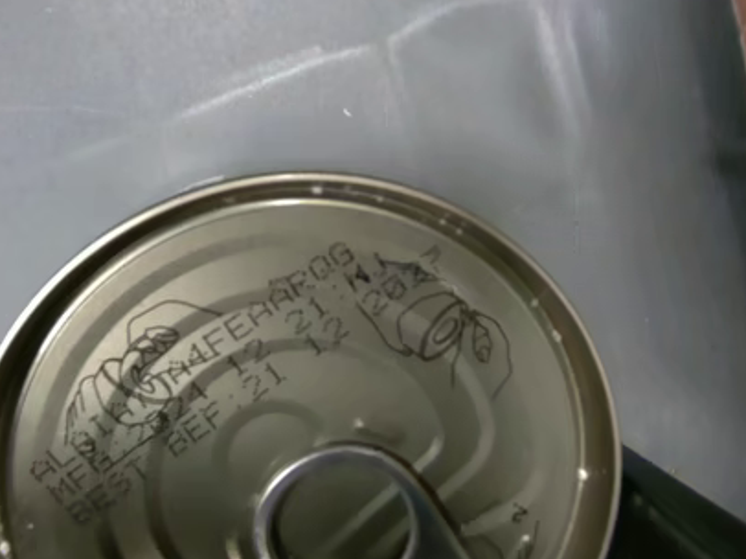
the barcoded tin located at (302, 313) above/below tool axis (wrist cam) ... up: 29 mm
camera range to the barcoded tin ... 78 mm
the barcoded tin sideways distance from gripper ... right: 1 mm
